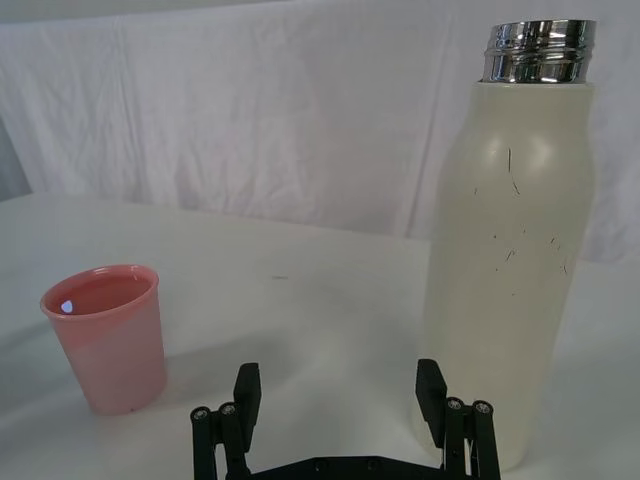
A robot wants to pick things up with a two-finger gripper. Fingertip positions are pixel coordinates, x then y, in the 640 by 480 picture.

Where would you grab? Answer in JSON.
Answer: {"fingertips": [[33, 350], [179, 307]]}

